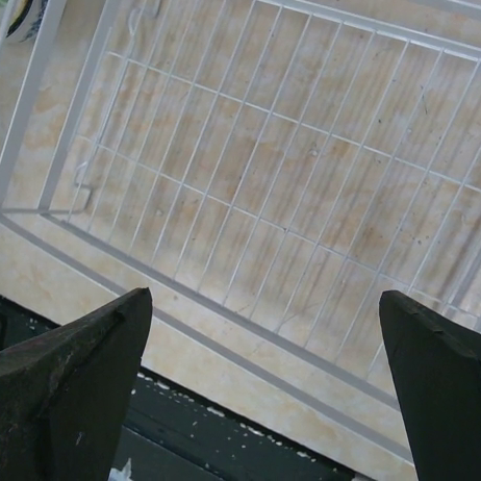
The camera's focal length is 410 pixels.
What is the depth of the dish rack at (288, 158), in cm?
37.8
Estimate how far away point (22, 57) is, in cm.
47.2
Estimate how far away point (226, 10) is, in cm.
39.1
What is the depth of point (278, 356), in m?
0.389
